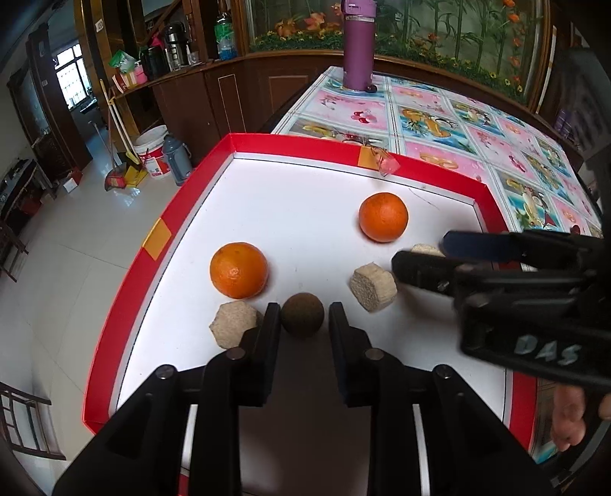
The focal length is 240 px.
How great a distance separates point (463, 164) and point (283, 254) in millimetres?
253

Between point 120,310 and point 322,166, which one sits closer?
point 120,310

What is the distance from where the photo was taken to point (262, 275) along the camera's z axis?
0.122 metres

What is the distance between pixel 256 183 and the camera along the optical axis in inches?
7.41

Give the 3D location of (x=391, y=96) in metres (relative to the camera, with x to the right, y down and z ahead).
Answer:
(0.172, -0.303, 0.361)

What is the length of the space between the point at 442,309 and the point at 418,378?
0.077 meters

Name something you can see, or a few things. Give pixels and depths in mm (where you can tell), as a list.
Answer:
- red-rimmed white tray [294,144]: 191 mm
- brown round fruit [303,315]: 104 mm
- purple bottle [358,45]
- fruit-patterned cloth [458,122]: 309 mm

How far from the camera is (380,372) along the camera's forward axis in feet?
0.213

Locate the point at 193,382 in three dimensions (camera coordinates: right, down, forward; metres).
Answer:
(-0.037, 0.045, 0.065)

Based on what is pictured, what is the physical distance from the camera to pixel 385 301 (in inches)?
4.43

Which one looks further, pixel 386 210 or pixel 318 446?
pixel 386 210

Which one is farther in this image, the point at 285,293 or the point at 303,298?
the point at 285,293

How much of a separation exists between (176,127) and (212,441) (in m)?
1.633

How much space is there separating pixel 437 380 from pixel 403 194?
16.3cm

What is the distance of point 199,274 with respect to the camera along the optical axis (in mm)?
140

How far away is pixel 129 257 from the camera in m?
1.053

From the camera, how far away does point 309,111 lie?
0.284 m

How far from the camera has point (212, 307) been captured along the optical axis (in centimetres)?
12.7
